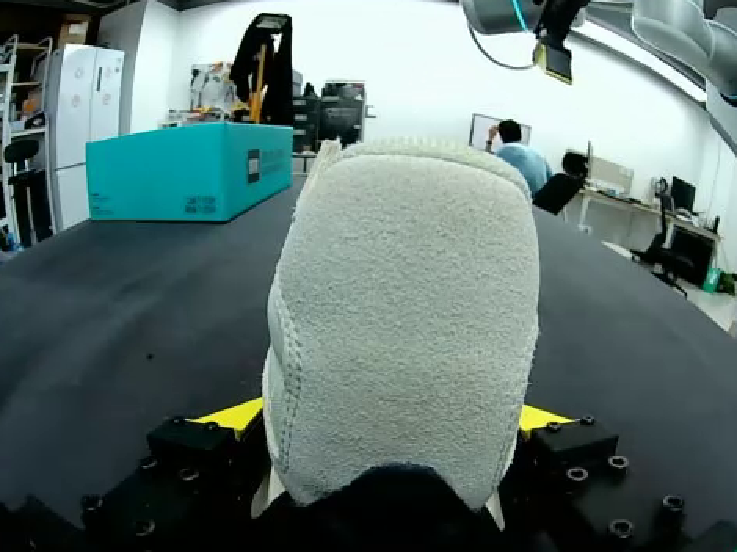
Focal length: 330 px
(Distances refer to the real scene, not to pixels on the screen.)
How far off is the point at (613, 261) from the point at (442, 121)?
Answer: approx 283.2 centimetres
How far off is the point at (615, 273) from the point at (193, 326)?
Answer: approx 50.0 centimetres
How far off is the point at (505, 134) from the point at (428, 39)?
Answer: approx 127.5 centimetres
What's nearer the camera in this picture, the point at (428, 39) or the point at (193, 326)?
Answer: The point at (193, 326) sits closer.
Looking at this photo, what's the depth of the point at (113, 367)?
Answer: Maybe 14.8 centimetres.
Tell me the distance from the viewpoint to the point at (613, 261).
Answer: I'd say 43.4 centimetres.
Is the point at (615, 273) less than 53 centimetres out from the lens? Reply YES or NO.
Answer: YES
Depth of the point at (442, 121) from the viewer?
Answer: That's 285.2 centimetres.
